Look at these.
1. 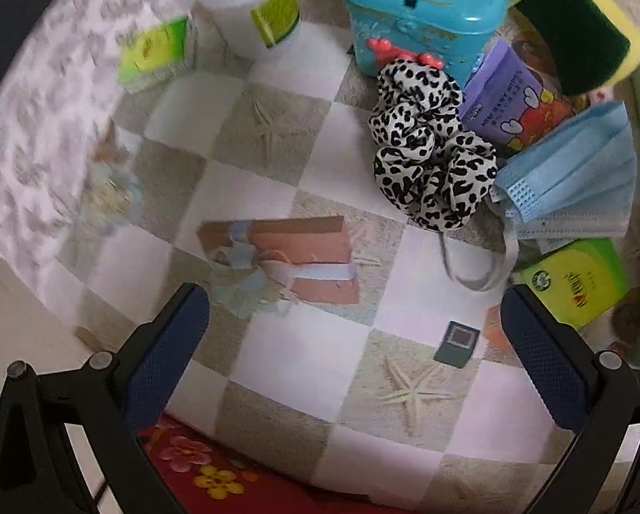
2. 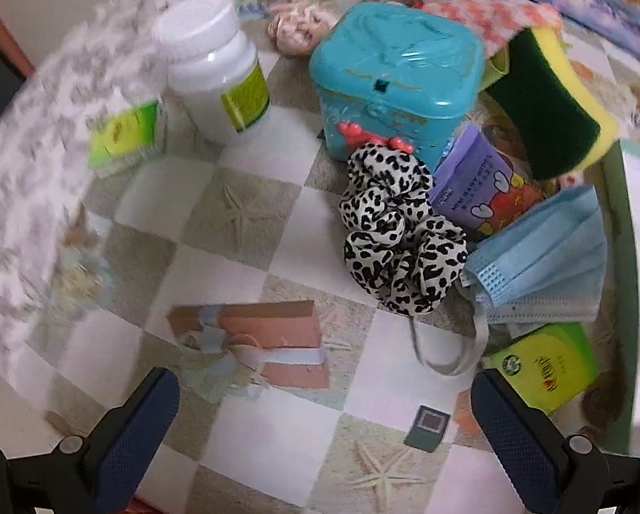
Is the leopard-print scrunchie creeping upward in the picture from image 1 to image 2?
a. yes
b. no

b.

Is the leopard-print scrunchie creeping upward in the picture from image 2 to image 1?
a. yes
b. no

a.

